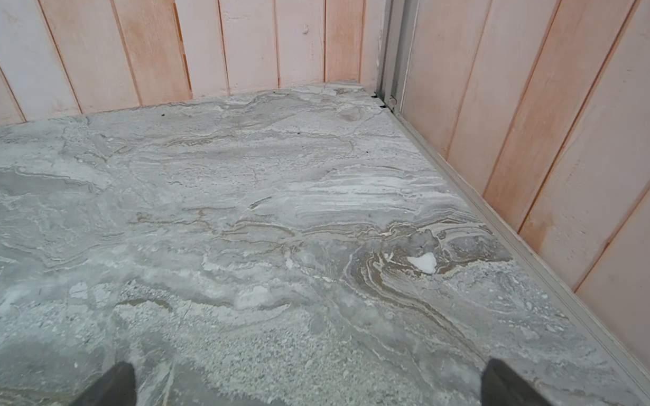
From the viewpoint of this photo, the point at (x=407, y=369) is 0.219 m away.
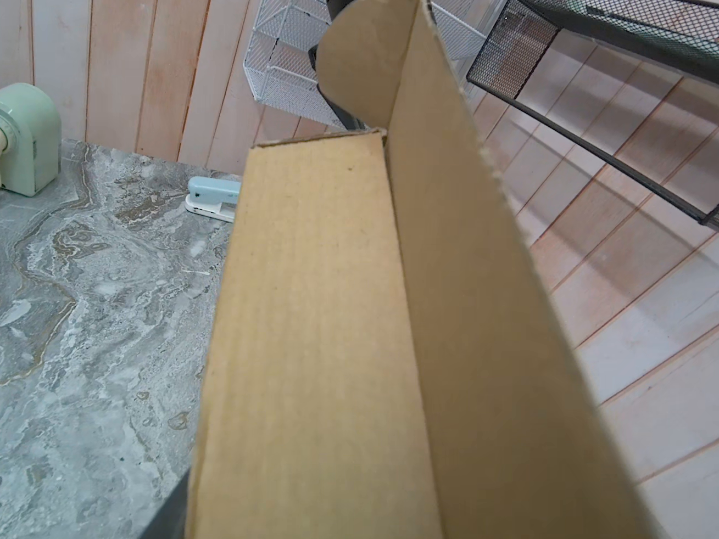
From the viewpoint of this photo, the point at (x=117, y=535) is 0.204 m away.
